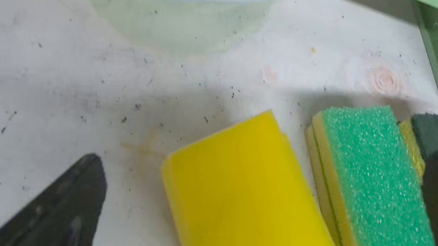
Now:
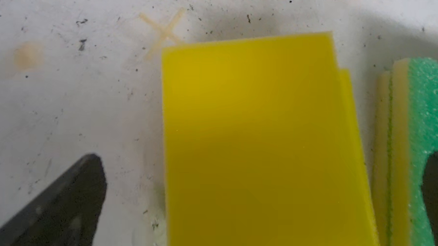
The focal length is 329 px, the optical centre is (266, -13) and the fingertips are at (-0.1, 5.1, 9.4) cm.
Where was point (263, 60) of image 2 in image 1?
[232, 144]
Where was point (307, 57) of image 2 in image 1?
[261, 131]
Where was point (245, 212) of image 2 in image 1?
out of view
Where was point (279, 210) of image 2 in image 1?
[270, 241]
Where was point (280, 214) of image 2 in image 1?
[271, 243]
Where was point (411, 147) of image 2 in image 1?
[337, 170]
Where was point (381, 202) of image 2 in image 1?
[329, 218]
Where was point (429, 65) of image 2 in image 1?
[333, 111]
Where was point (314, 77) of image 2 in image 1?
[269, 143]
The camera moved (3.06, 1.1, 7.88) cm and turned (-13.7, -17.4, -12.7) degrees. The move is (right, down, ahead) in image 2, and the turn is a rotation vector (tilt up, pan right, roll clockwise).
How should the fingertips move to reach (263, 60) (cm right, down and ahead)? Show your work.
Same point in image 1: (232, 144)
Lens distortion: small, but non-square pixels can throw off triangulation
Depth by eye ≈ 13.4 cm
Right of the camera ≈ -0.1 cm
Down from the camera ≈ 2.8 cm
Offset = (right, down, depth) − fingertips = (-0.1, 2.8, 13.4) − (-0.1, 5.1, 9.4) = (0.0, -2.3, 4.0) cm
Would the fingertips close on that exact spot? no
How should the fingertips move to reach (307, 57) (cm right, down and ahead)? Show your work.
Same point in image 1: (261, 131)
Lens distortion: small, but non-square pixels can throw off triangulation
Depth by eye ≈ 13.8 cm
Right of the camera ≈ 1.8 cm
Down from the camera ≈ 2.7 cm
Offset = (right, down, depth) − fingertips = (1.8, 2.7, 13.8) − (-0.1, 5.1, 9.4) = (1.9, -2.4, 4.4) cm
Would the fingertips close on that exact spot? no
